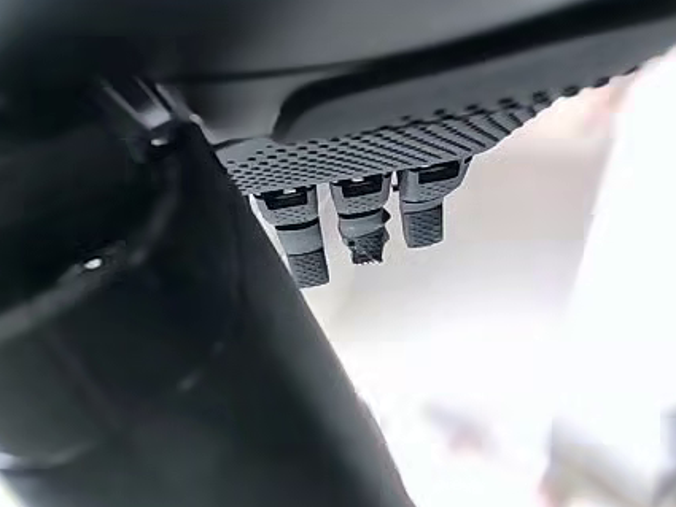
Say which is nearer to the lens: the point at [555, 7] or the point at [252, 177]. point at [555, 7]
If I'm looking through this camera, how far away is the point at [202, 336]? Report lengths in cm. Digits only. 6.0
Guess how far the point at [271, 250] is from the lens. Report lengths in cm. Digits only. 7.0
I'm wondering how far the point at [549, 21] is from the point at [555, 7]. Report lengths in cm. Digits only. 0.2
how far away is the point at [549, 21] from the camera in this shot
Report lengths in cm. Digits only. 6.3
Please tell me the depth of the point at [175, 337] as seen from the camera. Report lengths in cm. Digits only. 5.8
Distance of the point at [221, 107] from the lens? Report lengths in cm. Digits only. 6.8
